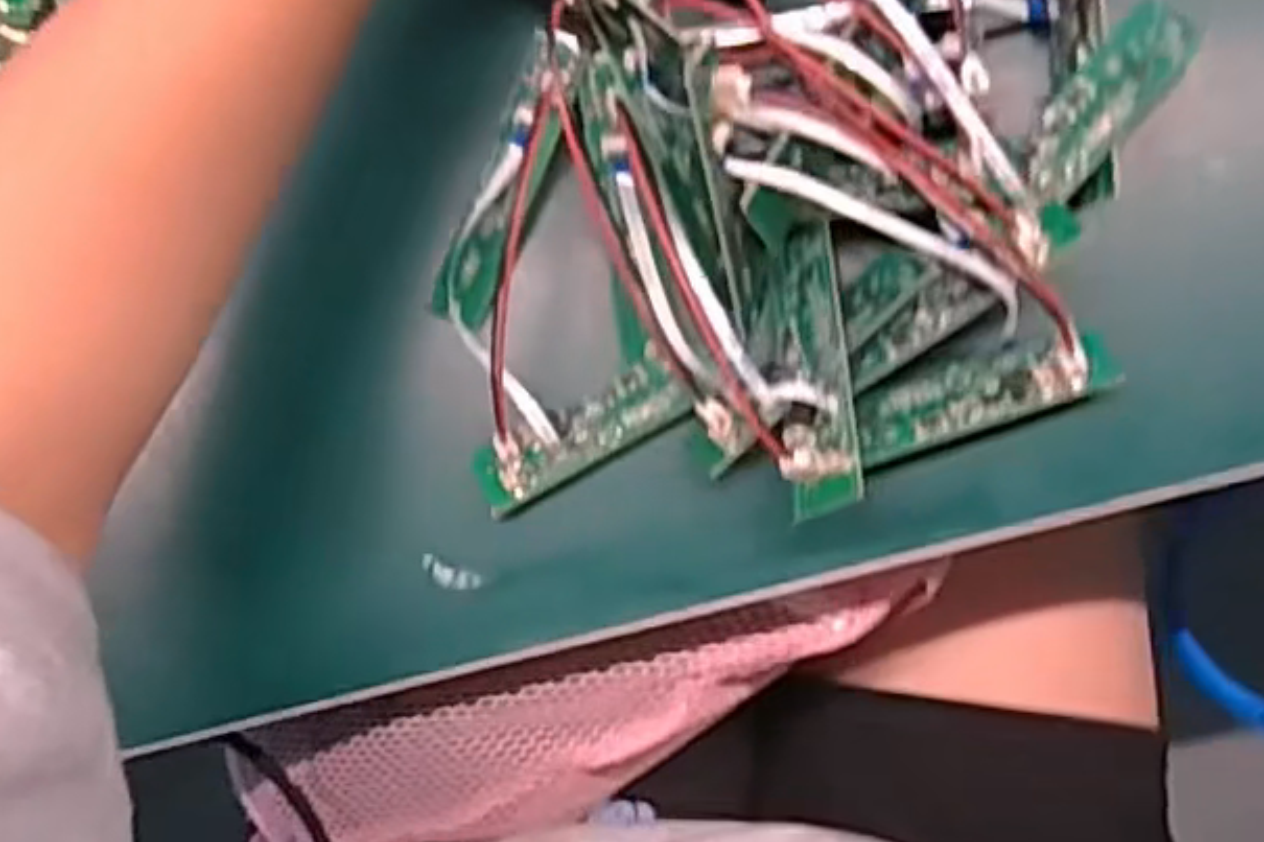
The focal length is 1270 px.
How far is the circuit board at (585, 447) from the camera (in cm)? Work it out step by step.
Edge pixels: (483, 493), (678, 381)
Physical span ~ 6.5 cm
Span in the image = sqrt((678 - 483)**2 + (493 - 381)**2) = 225 px
Distance from the camera = focal length * physical span / span in the image = 1270 * 6.5 / 225 = 36.7 cm
